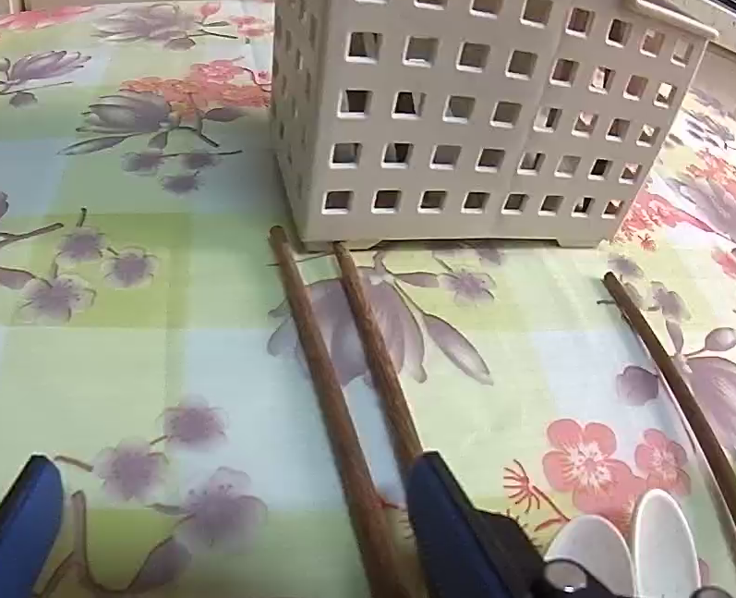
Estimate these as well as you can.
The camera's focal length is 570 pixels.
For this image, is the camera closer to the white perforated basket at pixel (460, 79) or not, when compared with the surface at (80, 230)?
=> Yep
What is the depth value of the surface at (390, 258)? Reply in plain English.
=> The surface at (390, 258) is at a depth of 20.5 cm.
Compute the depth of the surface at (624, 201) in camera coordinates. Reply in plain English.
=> From the viewpoint of this photo, the surface at (624, 201) is 21.8 cm away.
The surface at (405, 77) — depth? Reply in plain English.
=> The range from the camera to the surface at (405, 77) is 15.6 cm.
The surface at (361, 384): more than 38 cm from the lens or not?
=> Nope
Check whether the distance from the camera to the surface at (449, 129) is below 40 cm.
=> Yep
